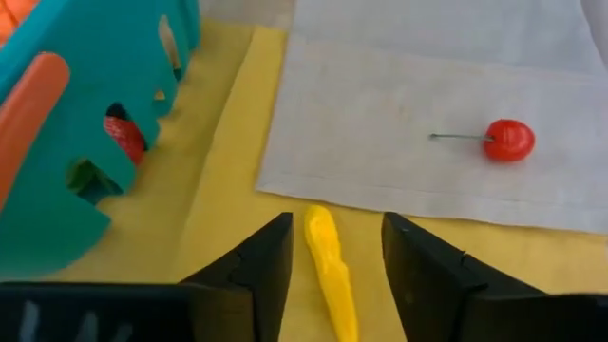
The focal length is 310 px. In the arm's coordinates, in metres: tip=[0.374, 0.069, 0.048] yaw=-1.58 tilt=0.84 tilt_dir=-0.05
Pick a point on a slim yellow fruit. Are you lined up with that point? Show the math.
Slim yellow fruit: at (321, 233)
Spot straight below the gripper: (324, 255)
Gap right in the picture ≈ -0.001 m
Gap up in the picture ≈ 0.011 m
Picture right, in the arm's axes = (cos(yaw), sin(yaw)) = (cos(-1.58), sin(-1.58)) = (-0.009, -1.000)
Picture up, in the arm's axes = (-sin(yaw), cos(yaw)) = (1.000, -0.009)
Move = gap right × picture right + gap up × picture up = -0.001 × (-0.009, -1.000) + 0.011 × (1.000, -0.009) = (0.011, 0.001) m
Goal = tip + move = (0.374, 0.069) + (0.011, 0.001) = (0.385, 0.070) m
Length of the move = √(0.011² + 0.001²) = 0.011 m
Lined up (within 0.02 m)? 0.011 < 0.02, so yes
